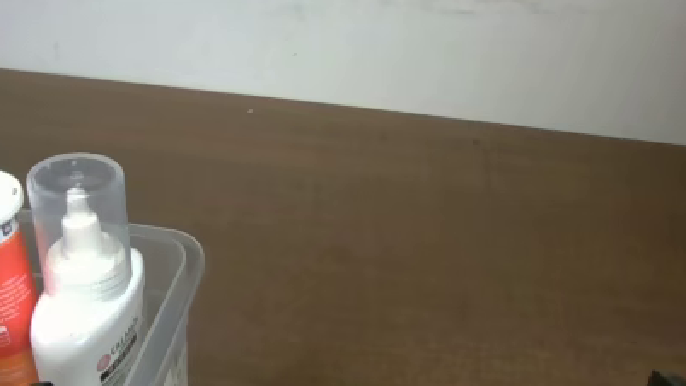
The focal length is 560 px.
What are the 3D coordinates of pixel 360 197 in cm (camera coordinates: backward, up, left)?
(-46.8, -0.4, -1.5)

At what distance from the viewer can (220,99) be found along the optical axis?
0.61 metres

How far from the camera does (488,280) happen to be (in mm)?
391

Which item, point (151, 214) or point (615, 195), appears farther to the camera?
point (615, 195)

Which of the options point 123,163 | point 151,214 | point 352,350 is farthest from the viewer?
point 123,163

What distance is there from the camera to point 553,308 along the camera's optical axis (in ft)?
1.22

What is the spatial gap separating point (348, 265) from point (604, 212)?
24.3cm

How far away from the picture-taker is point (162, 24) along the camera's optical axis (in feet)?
1.94

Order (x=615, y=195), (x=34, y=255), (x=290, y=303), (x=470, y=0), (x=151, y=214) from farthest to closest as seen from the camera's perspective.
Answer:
(x=470, y=0)
(x=615, y=195)
(x=151, y=214)
(x=290, y=303)
(x=34, y=255)

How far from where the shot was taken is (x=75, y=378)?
18.8 centimetres

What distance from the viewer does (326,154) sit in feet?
1.72

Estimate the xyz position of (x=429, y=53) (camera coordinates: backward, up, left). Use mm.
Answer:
(-591, 146, -91)

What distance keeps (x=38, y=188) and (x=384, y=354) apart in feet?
0.71

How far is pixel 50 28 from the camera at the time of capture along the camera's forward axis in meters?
0.60

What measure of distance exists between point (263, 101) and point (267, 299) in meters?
0.32

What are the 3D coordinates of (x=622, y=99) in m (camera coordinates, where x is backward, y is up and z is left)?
(-0.601, 0.100, -0.299)

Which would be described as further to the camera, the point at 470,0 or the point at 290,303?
the point at 470,0

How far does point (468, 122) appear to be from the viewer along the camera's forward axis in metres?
0.62

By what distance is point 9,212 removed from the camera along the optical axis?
17.3 cm

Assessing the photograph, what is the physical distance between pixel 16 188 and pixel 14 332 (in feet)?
0.18

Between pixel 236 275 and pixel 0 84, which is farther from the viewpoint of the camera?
pixel 0 84

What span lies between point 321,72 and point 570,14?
0.851 feet

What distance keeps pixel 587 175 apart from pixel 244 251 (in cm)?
34.4
